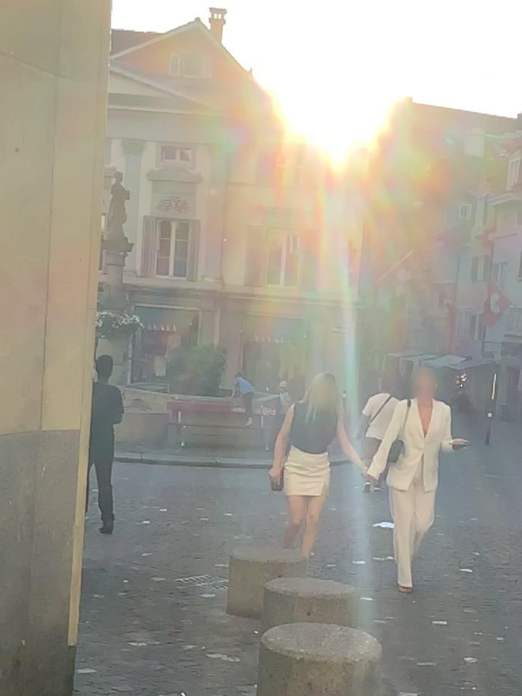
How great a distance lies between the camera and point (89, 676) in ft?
15.7

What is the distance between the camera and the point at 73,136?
420 cm

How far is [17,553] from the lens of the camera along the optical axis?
4080 millimetres

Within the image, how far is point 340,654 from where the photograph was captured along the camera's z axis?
4.51 metres

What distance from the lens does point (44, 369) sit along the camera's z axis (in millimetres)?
4189

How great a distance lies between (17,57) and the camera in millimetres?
3851

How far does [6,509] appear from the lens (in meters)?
4.02
